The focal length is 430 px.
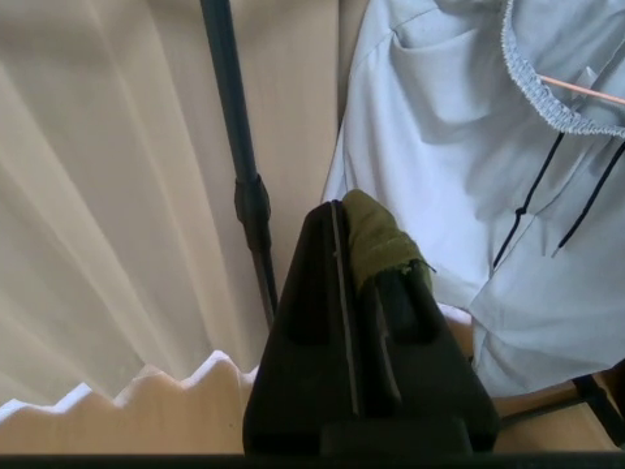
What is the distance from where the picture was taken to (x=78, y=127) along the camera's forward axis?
23.42 inches

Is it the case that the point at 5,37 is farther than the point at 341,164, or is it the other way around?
the point at 341,164

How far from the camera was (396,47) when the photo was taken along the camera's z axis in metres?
0.491

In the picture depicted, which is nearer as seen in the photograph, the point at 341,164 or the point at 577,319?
the point at 577,319

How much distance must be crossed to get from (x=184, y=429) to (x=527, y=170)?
108.4cm

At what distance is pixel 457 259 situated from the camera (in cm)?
59.1

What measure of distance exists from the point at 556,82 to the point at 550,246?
19.8 centimetres

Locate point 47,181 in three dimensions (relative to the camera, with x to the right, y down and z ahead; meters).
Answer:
(-0.404, -0.081, 0.651)

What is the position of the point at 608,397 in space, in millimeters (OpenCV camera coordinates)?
(765, 421, 1084)

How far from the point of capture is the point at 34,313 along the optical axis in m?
0.871

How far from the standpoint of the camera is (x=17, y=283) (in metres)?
0.805

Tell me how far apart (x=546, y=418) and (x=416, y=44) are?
102.4 centimetres

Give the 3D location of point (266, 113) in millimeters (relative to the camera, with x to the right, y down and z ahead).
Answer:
(-72, -195, 687)

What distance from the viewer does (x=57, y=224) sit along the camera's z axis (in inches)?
29.71

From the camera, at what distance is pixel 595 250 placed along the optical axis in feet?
1.569

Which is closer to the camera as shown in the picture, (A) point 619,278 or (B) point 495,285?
(A) point 619,278

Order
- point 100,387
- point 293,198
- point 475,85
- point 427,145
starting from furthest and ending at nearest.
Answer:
1. point 100,387
2. point 293,198
3. point 427,145
4. point 475,85

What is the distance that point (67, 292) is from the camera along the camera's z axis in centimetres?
89.7

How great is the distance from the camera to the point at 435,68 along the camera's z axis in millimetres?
474

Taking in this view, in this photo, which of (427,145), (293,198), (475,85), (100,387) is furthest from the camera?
(100,387)

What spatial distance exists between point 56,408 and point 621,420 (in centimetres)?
149.7

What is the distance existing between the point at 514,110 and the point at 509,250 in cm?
18.8

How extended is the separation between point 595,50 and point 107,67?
0.570 m
